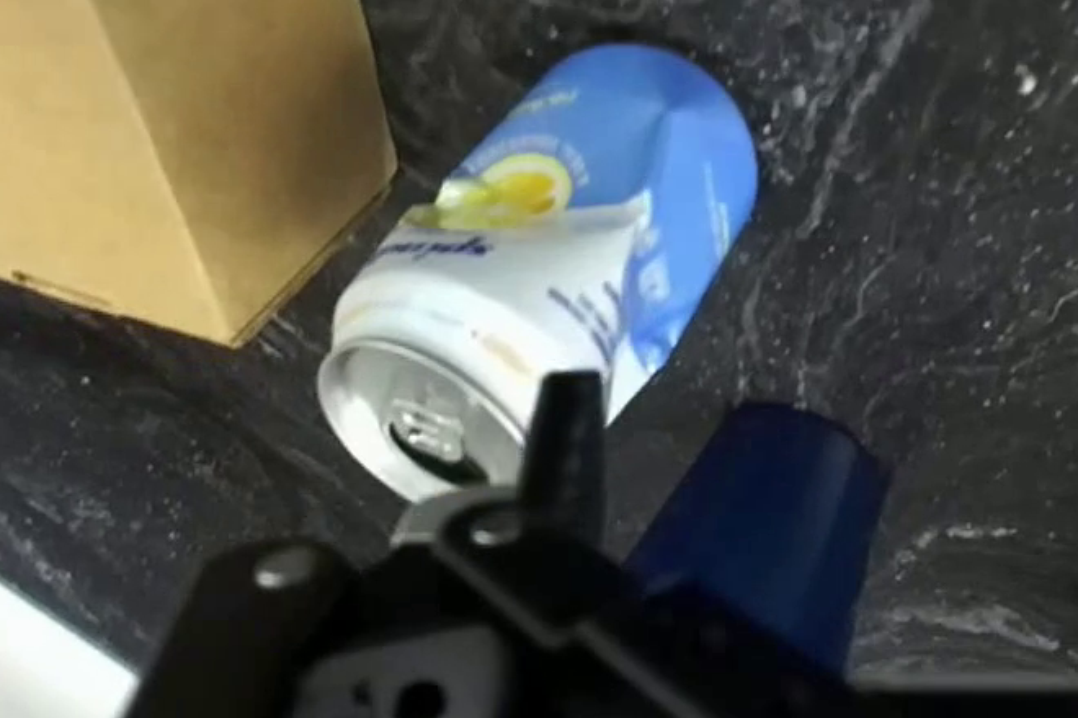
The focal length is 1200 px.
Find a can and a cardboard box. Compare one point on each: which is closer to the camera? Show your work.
Can: at (536, 274), depth ≈ 24.2 cm
Cardboard box: at (56, 103), depth ≈ 28.7 cm
Compare the depths: 24.2 < 28.7
Closer: can
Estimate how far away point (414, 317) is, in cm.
23.7
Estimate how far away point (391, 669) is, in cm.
11.0
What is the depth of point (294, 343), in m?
0.476
